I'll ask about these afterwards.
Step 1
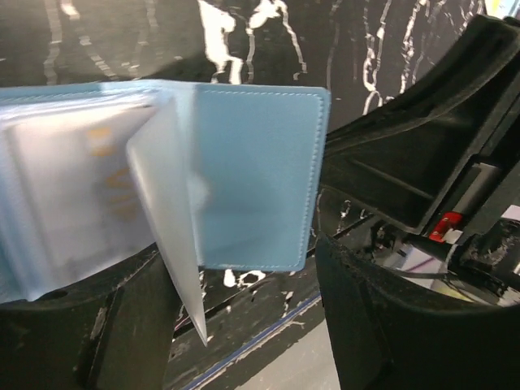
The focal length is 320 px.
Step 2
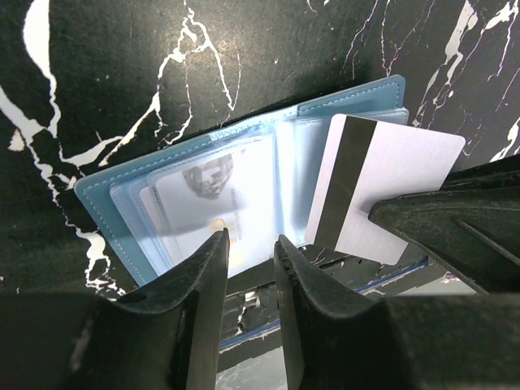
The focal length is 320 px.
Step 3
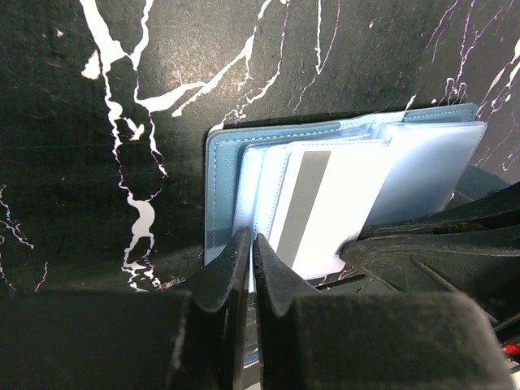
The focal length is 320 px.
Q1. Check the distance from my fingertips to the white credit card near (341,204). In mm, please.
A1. 48 millimeters.

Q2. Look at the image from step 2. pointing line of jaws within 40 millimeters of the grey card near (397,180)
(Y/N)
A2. N.

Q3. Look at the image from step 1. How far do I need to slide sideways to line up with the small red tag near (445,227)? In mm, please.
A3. 101 millimeters right.

